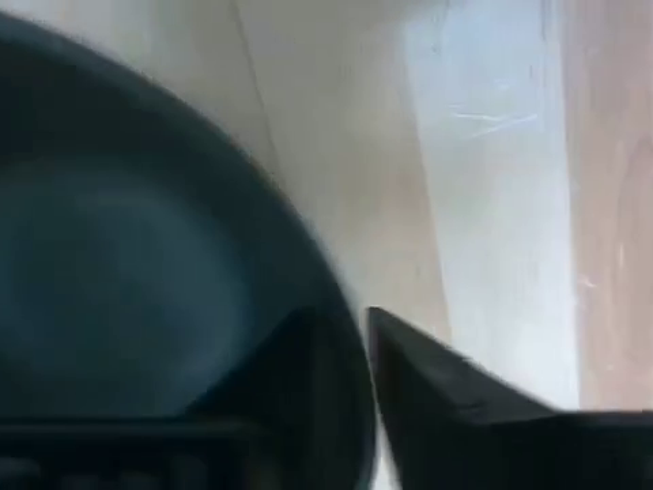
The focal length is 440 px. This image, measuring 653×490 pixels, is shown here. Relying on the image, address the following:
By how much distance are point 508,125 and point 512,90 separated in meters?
0.010

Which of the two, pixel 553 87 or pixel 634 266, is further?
pixel 634 266

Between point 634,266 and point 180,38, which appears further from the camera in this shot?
point 634,266

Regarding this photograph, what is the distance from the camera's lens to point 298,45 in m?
0.127

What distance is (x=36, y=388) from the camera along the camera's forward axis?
13.7 centimetres

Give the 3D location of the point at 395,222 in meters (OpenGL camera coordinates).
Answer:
(0.022, 0.007, -0.147)

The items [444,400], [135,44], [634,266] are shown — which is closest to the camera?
[444,400]

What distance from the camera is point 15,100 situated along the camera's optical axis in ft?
0.376

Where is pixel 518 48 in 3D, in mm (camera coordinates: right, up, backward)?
(55, 57, -131)

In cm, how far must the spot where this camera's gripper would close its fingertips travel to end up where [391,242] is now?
4.8

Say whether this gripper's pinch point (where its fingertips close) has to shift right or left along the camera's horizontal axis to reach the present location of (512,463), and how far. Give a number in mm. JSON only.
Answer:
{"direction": "right", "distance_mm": 16}

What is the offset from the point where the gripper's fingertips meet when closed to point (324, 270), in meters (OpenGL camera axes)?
(-0.004, 0.011, -0.038)

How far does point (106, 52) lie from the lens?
0.408 ft

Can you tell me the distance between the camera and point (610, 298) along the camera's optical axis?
16.1 centimetres

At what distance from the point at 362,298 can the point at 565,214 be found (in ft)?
0.235

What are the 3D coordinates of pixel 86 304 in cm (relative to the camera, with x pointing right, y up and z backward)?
(-7.6, -1.9, -13.3)

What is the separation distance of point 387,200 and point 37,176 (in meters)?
0.105

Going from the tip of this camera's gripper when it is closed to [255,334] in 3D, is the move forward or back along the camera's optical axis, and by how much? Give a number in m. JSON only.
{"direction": "forward", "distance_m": 0.033}

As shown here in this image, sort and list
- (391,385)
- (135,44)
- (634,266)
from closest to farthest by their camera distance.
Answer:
(391,385) → (135,44) → (634,266)

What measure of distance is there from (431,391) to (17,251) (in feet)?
0.414

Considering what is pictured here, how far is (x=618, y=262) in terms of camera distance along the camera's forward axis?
0.513 ft

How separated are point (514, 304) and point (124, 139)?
13.9 centimetres

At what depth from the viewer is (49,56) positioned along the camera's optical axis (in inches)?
4.59

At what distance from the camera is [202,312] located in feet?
0.454

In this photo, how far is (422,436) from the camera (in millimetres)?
69

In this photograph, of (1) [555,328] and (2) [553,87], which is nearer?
(2) [553,87]
